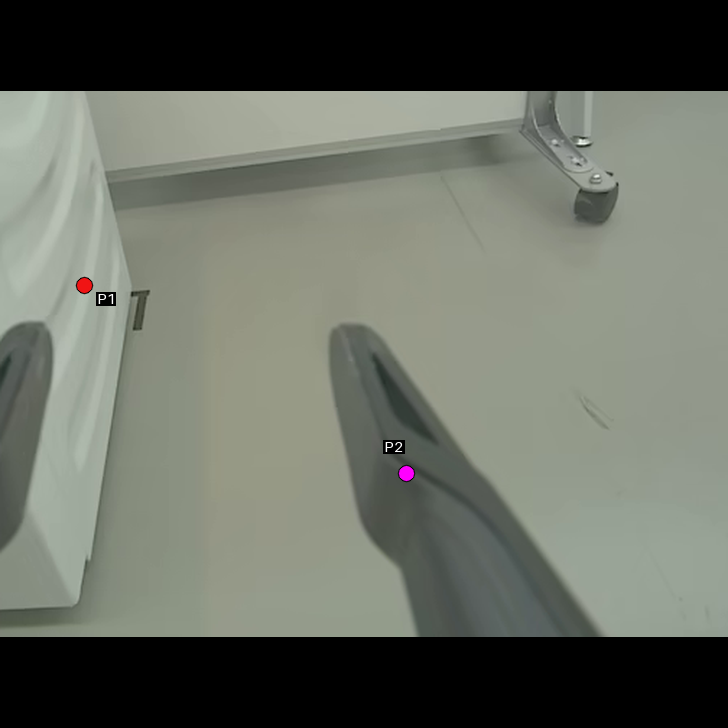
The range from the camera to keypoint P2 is 0.092 m.
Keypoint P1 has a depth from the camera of 0.676 m.
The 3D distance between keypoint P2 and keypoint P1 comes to 0.657 m.
